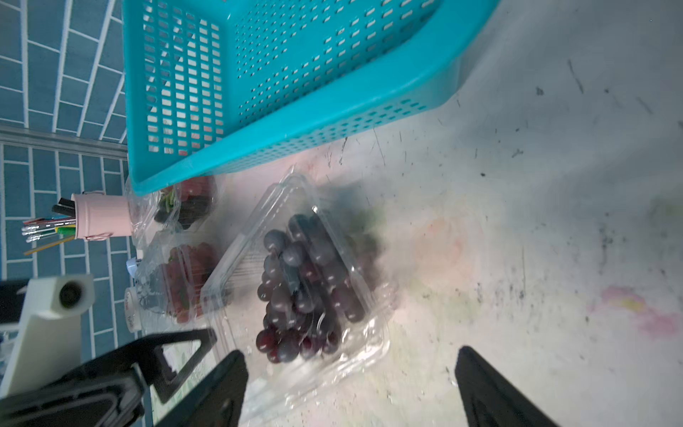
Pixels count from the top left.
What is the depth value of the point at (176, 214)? The camera sees the point at (176, 214) at a depth of 319 mm.
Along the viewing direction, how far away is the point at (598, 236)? The estimated depth of the point at (598, 236) from the camera is 124 mm.
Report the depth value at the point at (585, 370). Measured from the camera, the point at (585, 370) is 127 mm away.
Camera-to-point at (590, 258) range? The point at (590, 258) is at a depth of 126 mm.
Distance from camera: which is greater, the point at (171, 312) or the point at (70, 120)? Between the point at (171, 312) and the point at (70, 120), the one lying at greater depth is the point at (70, 120).
